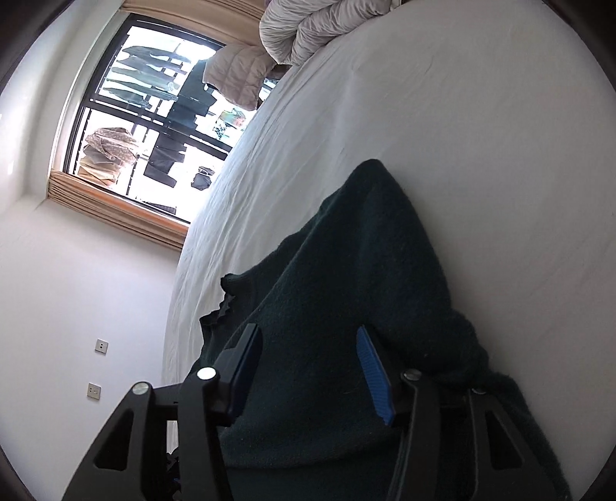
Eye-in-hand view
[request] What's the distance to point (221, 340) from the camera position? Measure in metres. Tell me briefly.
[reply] 0.272 m or so.
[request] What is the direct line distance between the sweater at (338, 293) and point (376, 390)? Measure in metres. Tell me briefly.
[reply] Best guess: 0.064 m.
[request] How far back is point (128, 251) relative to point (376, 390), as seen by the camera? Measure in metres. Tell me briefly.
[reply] Just about 1.670 m.
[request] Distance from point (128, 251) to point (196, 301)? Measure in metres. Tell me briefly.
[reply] I'd say 1.925 m.
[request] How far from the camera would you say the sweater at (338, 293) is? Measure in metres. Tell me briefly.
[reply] Somewhere near 0.134 m.
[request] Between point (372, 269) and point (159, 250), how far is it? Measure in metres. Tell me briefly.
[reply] My estimate is 2.487 m.
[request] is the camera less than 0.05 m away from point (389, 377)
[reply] no
